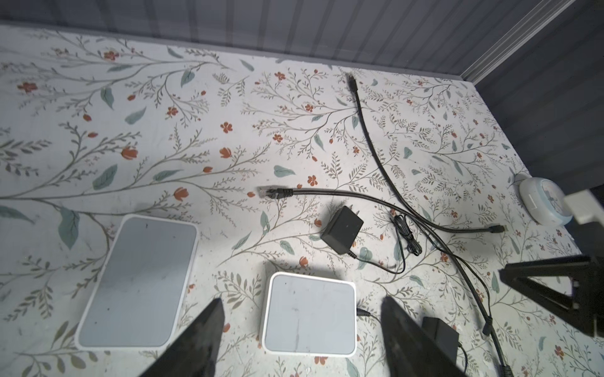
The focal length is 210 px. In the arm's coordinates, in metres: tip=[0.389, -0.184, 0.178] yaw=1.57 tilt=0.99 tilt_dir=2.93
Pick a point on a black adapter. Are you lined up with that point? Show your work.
Black adapter: at (340, 232)
Where the gripper would land if lowered straight down: (256, 310)
Gap right in the picture: about 0.096 m
Gap up in the picture: about 0.081 m
Picture right, in the arm's axes = (cos(yaw), sin(yaw)) = (cos(1.57), sin(1.57)) = (0.001, 1.000)
Picture up, in the arm's axes = (-sin(yaw), cos(yaw)) = (-1.000, 0.001)
Move = gap right * picture right + gap up * picture up = 0.096 * (0.001, 1.000) + 0.081 * (-1.000, 0.001) = (-0.081, 0.096) m
Target = tip + move = (0.389, -0.184) + (-0.081, 0.096) = (0.308, -0.088) m
Distance to move = sqrt((-0.081)^2 + 0.096^2) = 0.126 m
Lined up (within 0.02 m)? 0.126 >= 0.02, so no
